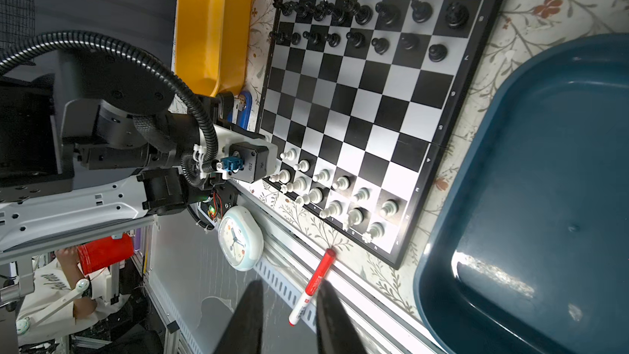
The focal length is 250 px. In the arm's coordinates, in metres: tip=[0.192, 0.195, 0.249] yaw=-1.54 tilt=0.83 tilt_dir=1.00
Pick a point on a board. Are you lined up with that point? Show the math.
Board: pixel (362, 108)
Going straight down, the gripper lands at: (436, 193)
Offset right in the image: about -0.077 m
Offset up in the image: about 0.091 m
Image right, in the arm's axes = (cos(yaw), sin(yaw)) = (cos(-1.54), sin(-1.54)) = (0.031, -1.000)
Image up, in the arm's axes = (-sin(yaw), cos(yaw)) = (1.000, 0.031)
Move = offset right * image right + offset up * image up = -0.077 * (0.031, -1.000) + 0.091 * (1.000, 0.031) = (0.089, 0.080) m
New position = tip + move = (0.192, 0.195) + (0.089, 0.080) = (0.281, 0.275) m
Length of the move = sqrt(0.089^2 + 0.080^2) = 0.120 m
Lined up (within 0.02 m)? 0.120 >= 0.02, so no
